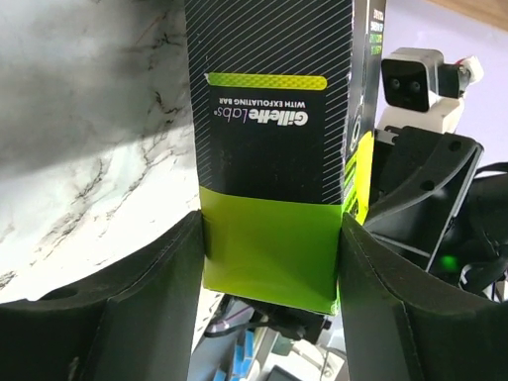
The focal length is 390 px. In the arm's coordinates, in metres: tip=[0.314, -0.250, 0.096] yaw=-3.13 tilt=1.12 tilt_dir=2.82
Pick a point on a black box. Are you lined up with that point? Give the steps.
Black box: pixel (265, 78)
Going straight down, the gripper lands at: (104, 137)
Gap right in the picture ≈ 0.026 m
Gap up in the picture ≈ 0.050 m
Picture right, in the arm's axes = (cos(yaw), sin(yaw)) = (cos(-3.13), sin(-3.13)) = (-1.000, -0.012)
Picture up, in the arm's axes = (-sin(yaw), cos(yaw)) = (0.012, -1.000)
Move = gap right × picture right + gap up × picture up = 0.026 × (-1.000, -0.012) + 0.050 × (0.012, -1.000) = (-0.025, -0.050) m
Target = tip + move = (0.314, -0.250) + (-0.025, -0.050) = (0.289, -0.300) m
Length of the move = √((-0.025)² + (-0.050)²) = 0.056 m
Lined up (within 0.02 m)? 0.056 ≥ 0.02, so no
